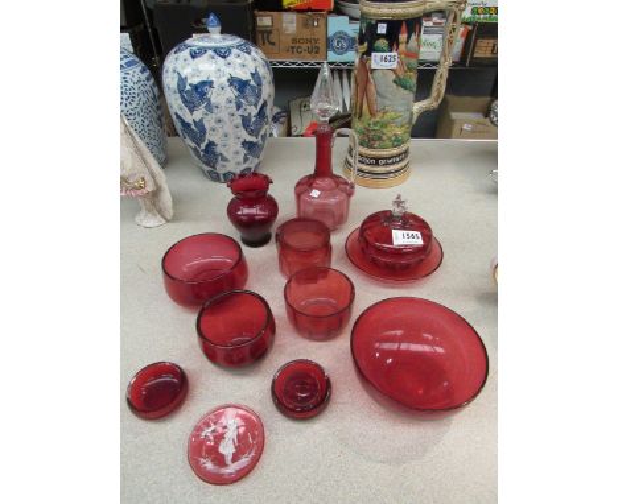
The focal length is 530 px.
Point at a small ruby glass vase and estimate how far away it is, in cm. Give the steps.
Location: (252, 209)
Edge pixels: (248, 173), (256, 246)
Apparent size = sqrt((256 - 248)**2 + (246 - 173)**2) = 73 px
Real size ~ 12.1 cm
Depth = focal length * real size / apparent size = 530 * 12.1 / 73 = 87.8 cm
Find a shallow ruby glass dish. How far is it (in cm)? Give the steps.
Location: (419, 354)
Edge pixels: (354, 323), (483, 383)
Apparent size = sqrt((483 - 354)**2 + (383 - 323)**2) = 142 px
Real size ~ 19.2 cm
Depth = focal length * real size / apparent size = 530 * 19.2 / 142 = 71.7 cm
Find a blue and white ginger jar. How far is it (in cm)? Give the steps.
Location: (221, 100)
Edge pixels: (210, 15), (234, 174)
Apparent size = sqrt((234 - 210)**2 + (174 - 15)**2) = 161 px
Real size ~ 28.6 cm
Depth = focal length * real size / apparent size = 530 * 28.6 / 161 = 94.1 cm
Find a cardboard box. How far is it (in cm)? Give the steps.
Location: (292, 34)
Edge pixels: (256, 29), (325, 40)
Apparent size = sqrt((325 - 256)**2 + (40 - 29)**2) = 70 px
Real size ~ 18.8 cm
Depth = focal length * real size / apparent size = 530 * 18.8 / 70 = 142.3 cm
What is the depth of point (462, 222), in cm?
96.6
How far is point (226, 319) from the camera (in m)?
0.75
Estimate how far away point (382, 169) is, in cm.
104.3
